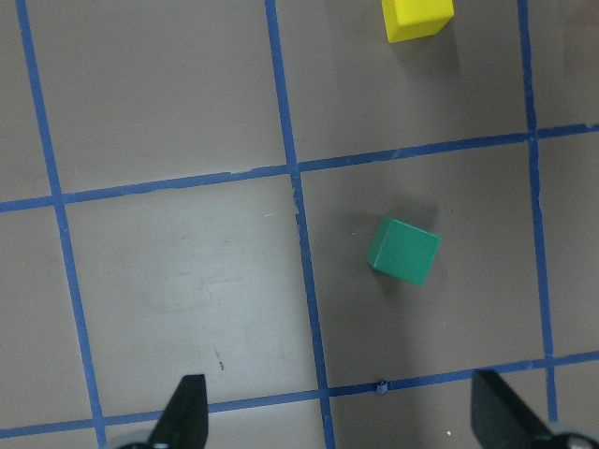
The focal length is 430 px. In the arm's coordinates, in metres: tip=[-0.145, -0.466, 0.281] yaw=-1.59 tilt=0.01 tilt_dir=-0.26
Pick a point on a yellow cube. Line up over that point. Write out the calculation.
Yellow cube: pixel (410, 19)
Going straight down, the gripper lands at: (313, 256)
Gap right in the picture ≈ 0.085 m
Gap up in the picture ≈ 0.217 m
Picture right, in the arm's axes = (cos(yaw), sin(yaw)) = (cos(-1.59), sin(-1.59)) = (-0.019, -1.000)
Picture up, in the arm's axes = (-sin(yaw), cos(yaw)) = (1.000, -0.019)
Move = gap right · picture right + gap up · picture up = 0.085 · (-0.019, -1.000) + 0.217 · (1.000, -0.019) = (0.215, -0.089) m
Goal = tip + move = (-0.145, -0.466) + (0.215, -0.089) = (0.070, -0.555) m
Length of the move = √(0.215² + (-0.089)²) = 0.233 m
Lined up already (within 0.02 m)? 0.233 ≥ 0.02, so no
